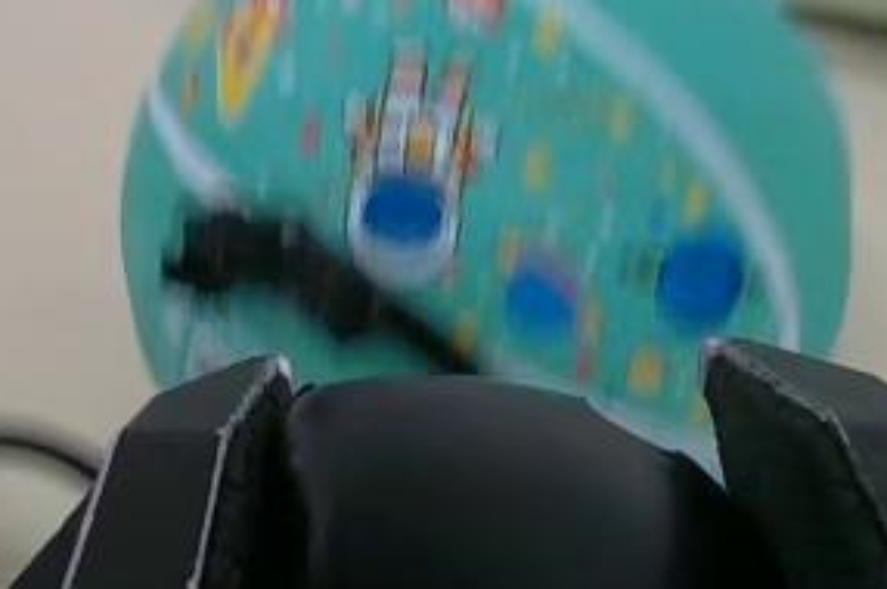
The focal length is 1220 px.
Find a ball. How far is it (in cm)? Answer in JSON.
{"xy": [491, 172], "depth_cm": 22.6}
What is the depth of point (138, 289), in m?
0.275
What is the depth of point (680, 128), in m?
0.227
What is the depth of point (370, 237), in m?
0.229
